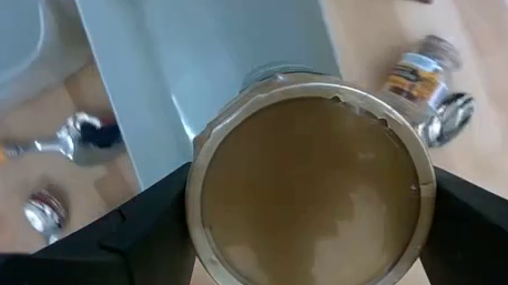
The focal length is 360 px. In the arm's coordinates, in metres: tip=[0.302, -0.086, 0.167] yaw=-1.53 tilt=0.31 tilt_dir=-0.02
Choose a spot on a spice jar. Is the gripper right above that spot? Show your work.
Spice jar: pixel (308, 212)
Spot straight below the gripper: (310, 181)
Gap right in the picture ≈ -0.003 m
Gap up in the picture ≈ -0.001 m
Picture right, in the arm's axes = (cos(yaw), sin(yaw)) = (cos(-1.53), sin(-1.53)) = (0.041, -0.999)
Picture up, in the arm's axes = (-sin(yaw), cos(yaw)) = (0.999, 0.041)
Move = gap right × picture right + gap up × picture up = -0.003 × (0.041, -0.999) + (-0.001) × (0.999, 0.041) = (-0.001, 0.003) m
New position = tip + move = (0.302, -0.086) + (-0.001, 0.003) = (0.301, -0.083) m
Length of the move = √((-0.001)² + 0.003²) = 0.003 m
Lined up (within 0.02 m)? 0.003 < 0.02, so yes
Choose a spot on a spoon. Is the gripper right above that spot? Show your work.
Spoon: pixel (453, 112)
Spot straight below the gripper: (310, 181)
Gap right in the picture ≈ 0.131 m
Gap up in the picture ≈ 0.018 m
Picture right, in the arm's axes = (cos(yaw), sin(yaw)) = (cos(-1.53), sin(-1.53)) = (0.041, -0.999)
Picture up, in the arm's axes = (-sin(yaw), cos(yaw)) = (0.999, 0.041)
Move = gap right × picture right + gap up × picture up = 0.131 × (0.041, -0.999) + 0.018 × (0.999, 0.041) = (0.023, -0.130) m
New position = tip + move = (0.302, -0.086) + (0.023, -0.130) = (0.325, -0.216) m
Length of the move = √(0.023² + (-0.130)²) = 0.132 m
Lined up (within 0.02 m)? 0.132 ≥ 0.02, so no
